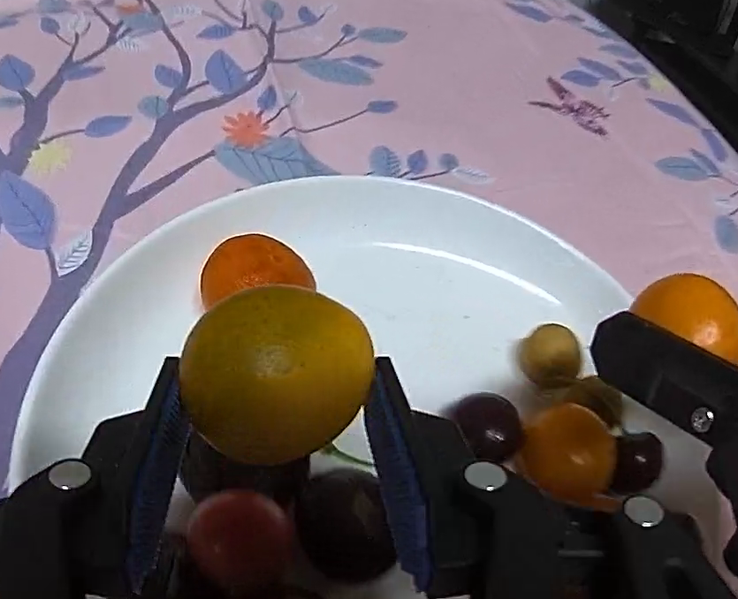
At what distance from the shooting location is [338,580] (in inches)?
5.88

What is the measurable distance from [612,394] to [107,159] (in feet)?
0.865

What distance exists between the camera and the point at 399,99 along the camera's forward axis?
34.5cm

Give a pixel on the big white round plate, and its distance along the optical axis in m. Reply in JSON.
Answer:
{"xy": [460, 233], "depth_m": 0.251}

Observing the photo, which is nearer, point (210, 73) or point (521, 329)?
point (521, 329)

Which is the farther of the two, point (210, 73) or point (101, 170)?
point (210, 73)

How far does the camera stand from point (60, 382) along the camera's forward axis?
0.513ft

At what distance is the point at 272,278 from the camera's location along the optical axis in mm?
192

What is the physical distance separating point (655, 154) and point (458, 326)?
0.255 meters

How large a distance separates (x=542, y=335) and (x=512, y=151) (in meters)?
0.160

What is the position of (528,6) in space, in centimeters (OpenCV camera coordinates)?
(18.0, -29.8, 49.6)

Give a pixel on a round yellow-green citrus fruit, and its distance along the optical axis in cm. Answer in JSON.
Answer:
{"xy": [277, 373], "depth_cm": 9.8}

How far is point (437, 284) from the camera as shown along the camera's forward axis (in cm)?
24.5

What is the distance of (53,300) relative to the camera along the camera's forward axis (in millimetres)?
202

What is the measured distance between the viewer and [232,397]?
0.097 m

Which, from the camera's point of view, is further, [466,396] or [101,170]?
[101,170]

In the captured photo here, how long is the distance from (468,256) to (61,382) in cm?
18.1

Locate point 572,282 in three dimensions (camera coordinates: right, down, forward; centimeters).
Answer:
(9.7, -0.6, 24.5)

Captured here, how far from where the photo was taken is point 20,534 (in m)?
0.059
